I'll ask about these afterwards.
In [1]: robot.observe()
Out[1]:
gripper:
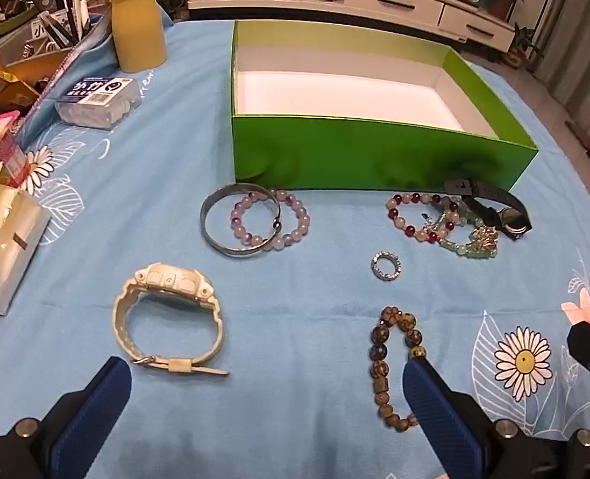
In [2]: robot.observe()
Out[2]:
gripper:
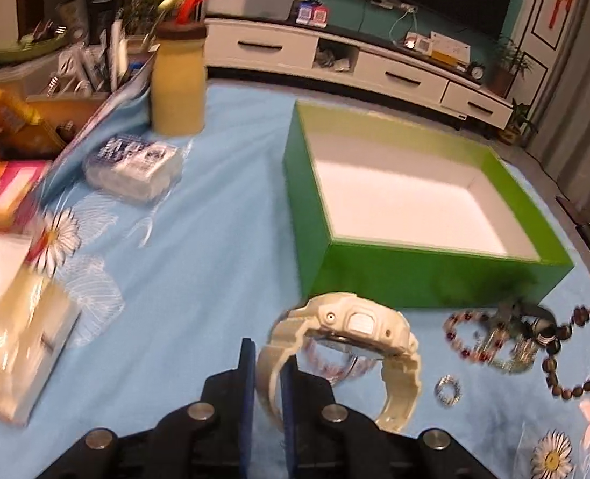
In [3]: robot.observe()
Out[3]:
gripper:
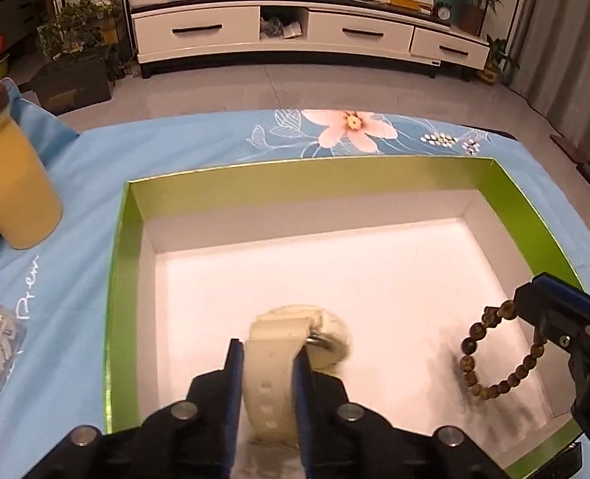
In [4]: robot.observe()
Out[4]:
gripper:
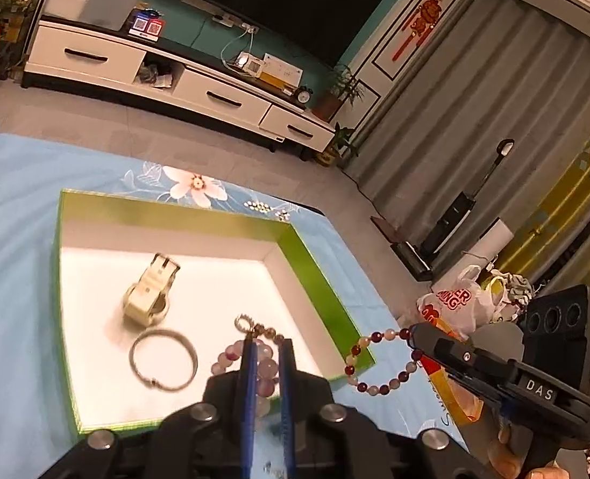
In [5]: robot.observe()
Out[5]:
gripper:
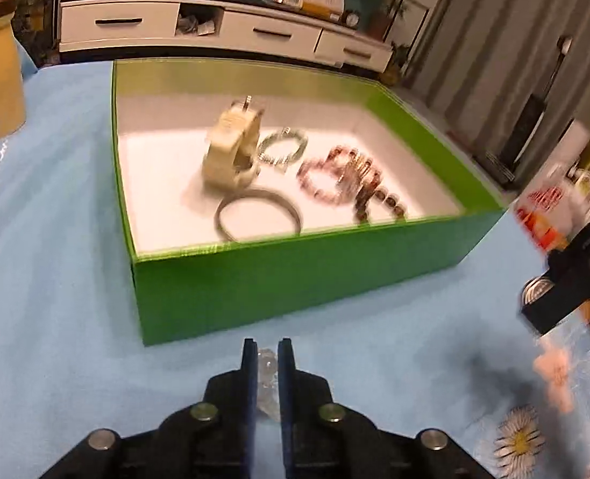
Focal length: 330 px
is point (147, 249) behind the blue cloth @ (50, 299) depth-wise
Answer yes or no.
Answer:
yes
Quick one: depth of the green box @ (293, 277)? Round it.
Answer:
15 cm
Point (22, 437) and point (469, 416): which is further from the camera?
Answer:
point (469, 416)
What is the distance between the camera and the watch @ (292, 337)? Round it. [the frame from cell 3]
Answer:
12 cm
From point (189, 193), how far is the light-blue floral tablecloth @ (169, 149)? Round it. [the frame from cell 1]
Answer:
6 cm
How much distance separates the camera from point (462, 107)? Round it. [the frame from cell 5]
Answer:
215 cm
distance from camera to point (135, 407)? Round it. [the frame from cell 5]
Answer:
13 cm
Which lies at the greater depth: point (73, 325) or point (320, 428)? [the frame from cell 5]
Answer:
point (73, 325)
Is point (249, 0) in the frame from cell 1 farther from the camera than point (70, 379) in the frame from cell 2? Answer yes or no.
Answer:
yes
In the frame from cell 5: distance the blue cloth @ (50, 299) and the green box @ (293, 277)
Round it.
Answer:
13 cm
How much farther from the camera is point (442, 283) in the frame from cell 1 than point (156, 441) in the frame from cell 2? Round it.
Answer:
18 cm
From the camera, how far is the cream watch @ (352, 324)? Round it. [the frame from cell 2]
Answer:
10 cm
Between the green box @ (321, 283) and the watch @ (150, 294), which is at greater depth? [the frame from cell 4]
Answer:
the green box
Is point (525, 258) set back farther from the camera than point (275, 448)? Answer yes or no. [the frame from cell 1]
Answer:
yes
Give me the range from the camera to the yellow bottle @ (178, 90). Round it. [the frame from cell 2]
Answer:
33 cm
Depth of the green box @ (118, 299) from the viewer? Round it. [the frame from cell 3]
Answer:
13 cm
